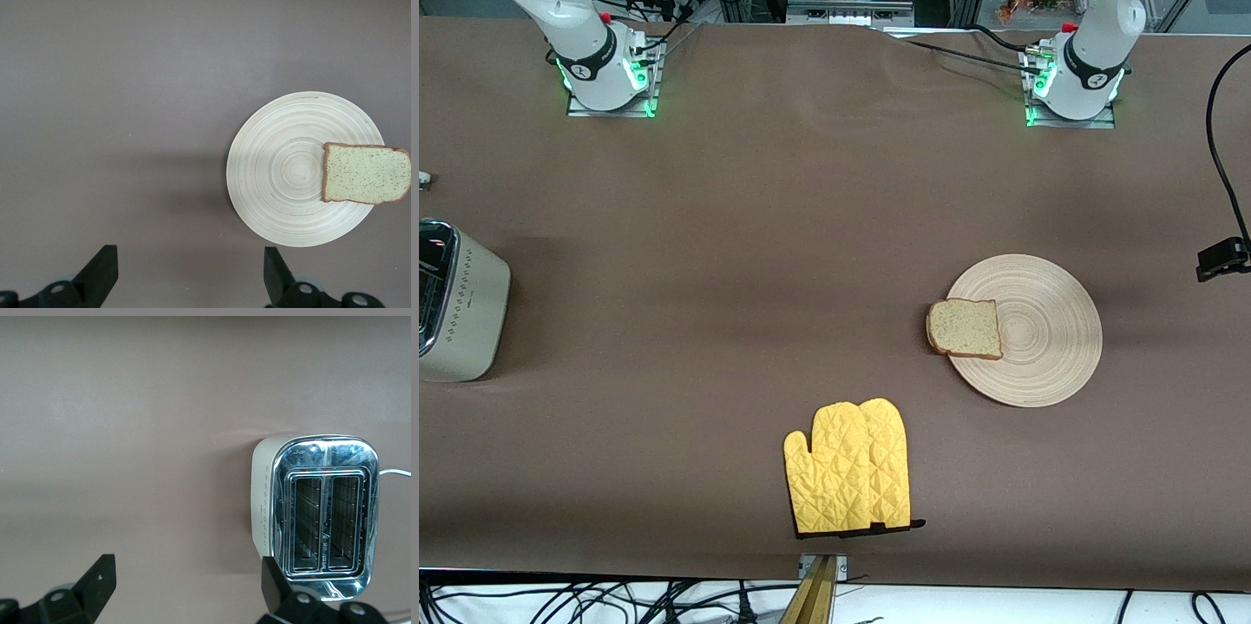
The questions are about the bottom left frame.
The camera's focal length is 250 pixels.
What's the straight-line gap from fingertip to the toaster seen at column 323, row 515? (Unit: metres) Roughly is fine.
0.26 meters
